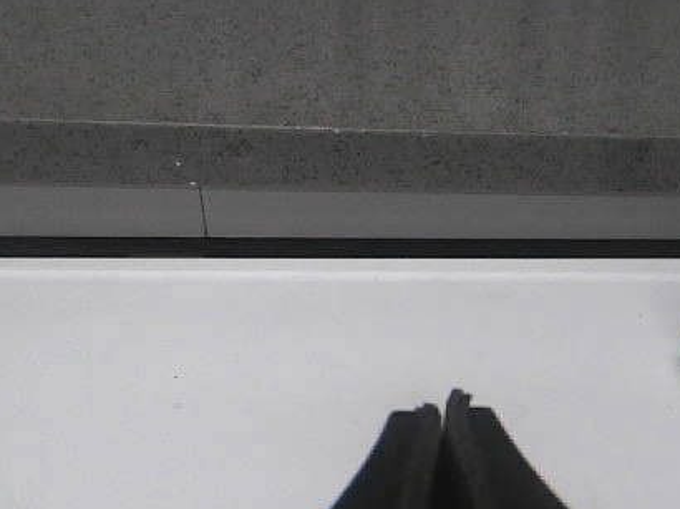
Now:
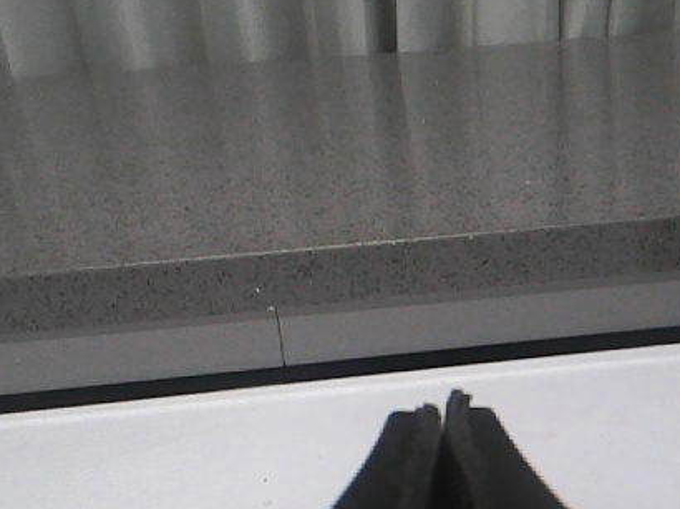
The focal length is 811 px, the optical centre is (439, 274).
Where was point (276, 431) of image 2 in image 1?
[191, 319]
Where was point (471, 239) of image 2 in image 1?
[424, 136]
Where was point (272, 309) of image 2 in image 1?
[194, 184]
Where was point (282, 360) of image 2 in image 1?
[202, 233]
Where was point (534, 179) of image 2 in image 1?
[503, 60]
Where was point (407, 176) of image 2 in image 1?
[360, 32]
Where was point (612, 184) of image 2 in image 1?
[587, 81]
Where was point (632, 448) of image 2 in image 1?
[561, 382]
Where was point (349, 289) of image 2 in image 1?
[282, 173]
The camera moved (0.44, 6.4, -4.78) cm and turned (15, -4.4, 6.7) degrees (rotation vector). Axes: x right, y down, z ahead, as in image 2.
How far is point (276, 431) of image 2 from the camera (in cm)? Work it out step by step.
Match in image 1: (191, 319)
Lens distortion: small
With the camera's turn undone = (191, 319) rotated by (-15, 4.4, -6.7) degrees = (266, 563)
Parallax in y = 563 − 431 = 132 px
Pixels from centre = 563 − 274 = 289 px
Depth = (focal length × move down − pixels from centre × move ahead) / parallax = (811 × 6.4 − 289 × (-4.78)) / 132 = (5190.4 − (-1381.42)) / 132 = 6571.82 / 132 = 49.8 cm
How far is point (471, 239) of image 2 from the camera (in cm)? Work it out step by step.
Match in image 1: (424, 136)
Lens distortion: small
With the camera's turn undone = (424, 136) rotated by (-15, 4.4, -6.7) degrees = (483, 348)
Parallax in y = 348 − 239 = 109 px
Pixels from centre = 348 − 274 = 74 px
Depth = (focal length × move down − pixels from centre × move ahead) / parallax = (811 × 6.4 − 74 × (-4.78)) / 109 = (5190.4 − (-353.72)) / 109 = 5544.12 / 109 = 50.9 cm
